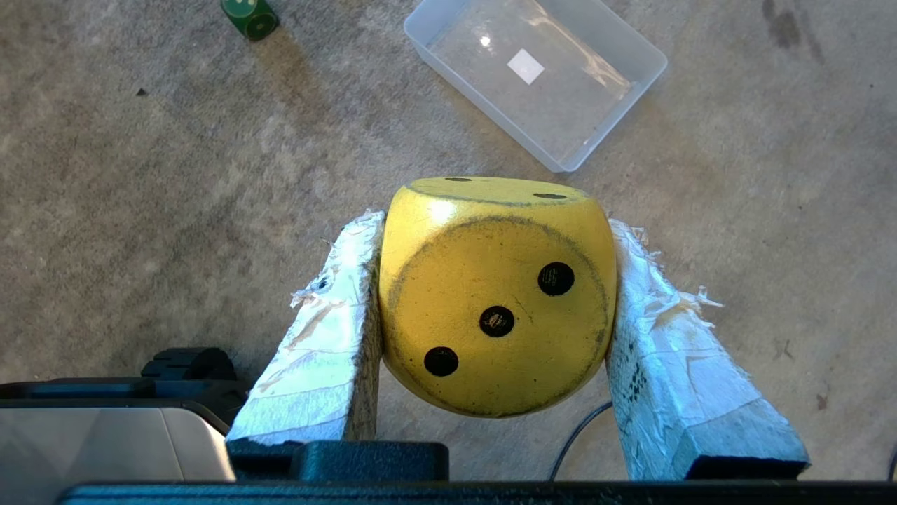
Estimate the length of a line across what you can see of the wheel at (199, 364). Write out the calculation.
Physical size ≈ 9.9 cm
Edges: (146, 364), (232, 364)
Size in pixels = 232 - 146 = 86 px
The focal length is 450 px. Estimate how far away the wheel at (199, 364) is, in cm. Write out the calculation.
Depth = focal length · physical size / size in pixels = 450 · 9.9 / 86 = 51.8 cm
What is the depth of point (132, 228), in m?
0.60
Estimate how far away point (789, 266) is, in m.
0.59
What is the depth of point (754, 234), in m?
0.59
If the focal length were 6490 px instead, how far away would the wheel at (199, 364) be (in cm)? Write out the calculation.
Depth = focal length · physical size / size in pixels = 6490 · 9.9 / 86 = 747.1 cm
